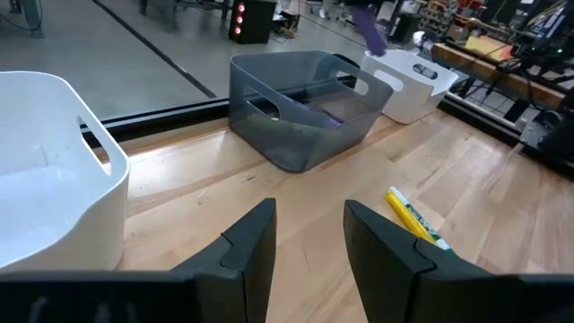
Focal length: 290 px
please estimate depth for point (220,50)
Report lengths in cm.

About 318 cm.

What is the direct line distance between point (298,82) and point (489,212), in cm?

About 32 cm.

How far from point (220,50) is point (303,42), in cm?

About 107 cm.

Tell me how far it is between point (196,93) and point (157,58). Report lengths in cm.

About 70 cm.

How far away does point (298,82) sit from the point where this was shot, in cm?

About 46 cm.

Camera distance of point (303,42), in cm?

About 362 cm.

Does the camera see point (458,266) from a shorter distance than point (489,212)?

Yes.

Distance of point (196,93) from the lens, in cm?

About 231 cm.

